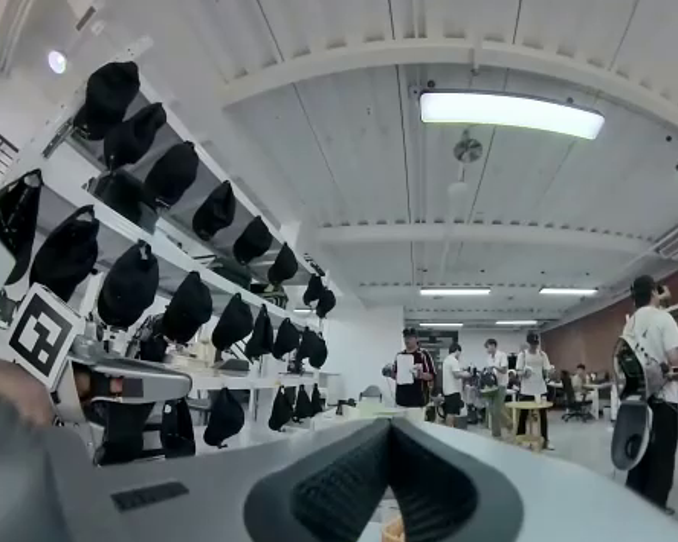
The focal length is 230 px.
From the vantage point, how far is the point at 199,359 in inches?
132.37

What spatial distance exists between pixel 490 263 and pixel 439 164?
2.133m

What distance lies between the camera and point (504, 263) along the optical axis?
3.047 meters

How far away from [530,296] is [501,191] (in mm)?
3146

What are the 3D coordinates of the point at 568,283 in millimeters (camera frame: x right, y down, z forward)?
(4386, 83, 3110)

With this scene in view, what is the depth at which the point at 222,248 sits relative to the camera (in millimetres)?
1579

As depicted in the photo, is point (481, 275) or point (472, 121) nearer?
point (472, 121)

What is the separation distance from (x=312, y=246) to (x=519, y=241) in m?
2.590

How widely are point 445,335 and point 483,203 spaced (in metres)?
3.393

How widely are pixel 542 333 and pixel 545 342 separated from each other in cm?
23.8

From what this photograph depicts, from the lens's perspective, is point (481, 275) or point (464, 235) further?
point (481, 275)

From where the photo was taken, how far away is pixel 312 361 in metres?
1.731

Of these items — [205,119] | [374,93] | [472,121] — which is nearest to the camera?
[472,121]

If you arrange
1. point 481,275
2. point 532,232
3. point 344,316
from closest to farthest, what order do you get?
1. point 532,232
2. point 481,275
3. point 344,316

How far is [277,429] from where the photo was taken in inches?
45.58

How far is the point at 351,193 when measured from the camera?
2.450 meters

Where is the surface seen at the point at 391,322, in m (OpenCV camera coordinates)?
(1.242, 1.239, 5.307)

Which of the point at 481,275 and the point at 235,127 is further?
the point at 481,275

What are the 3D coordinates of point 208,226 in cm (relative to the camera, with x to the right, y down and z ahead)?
(-50.9, -17.8, 88.0)

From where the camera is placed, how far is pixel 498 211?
2.193 metres

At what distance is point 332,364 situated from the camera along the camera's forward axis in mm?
5392

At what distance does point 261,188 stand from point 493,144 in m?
2.190

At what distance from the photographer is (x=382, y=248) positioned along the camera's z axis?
3328 millimetres
